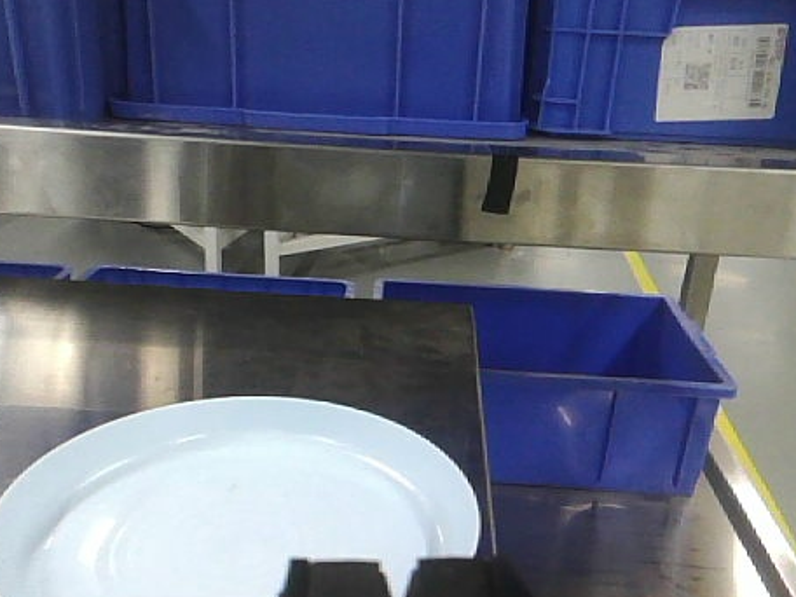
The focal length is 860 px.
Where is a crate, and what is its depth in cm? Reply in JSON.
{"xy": [604, 386], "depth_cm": 108.2}
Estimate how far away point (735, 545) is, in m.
1.05
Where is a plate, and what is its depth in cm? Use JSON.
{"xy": [138, 548], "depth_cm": 35.1}
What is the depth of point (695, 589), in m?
0.98
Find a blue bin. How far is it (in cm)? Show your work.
Position in the image: (316, 63)
Edge pixels: (130, 66), (522, 66)
Span in pixels = 522 - 130 = 392 px
Physical span ~ 33.6 cm
Depth = focal length * physical span / span in pixels = 860 * 33.6 / 392 = 73.7 cm
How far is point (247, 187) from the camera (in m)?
0.59
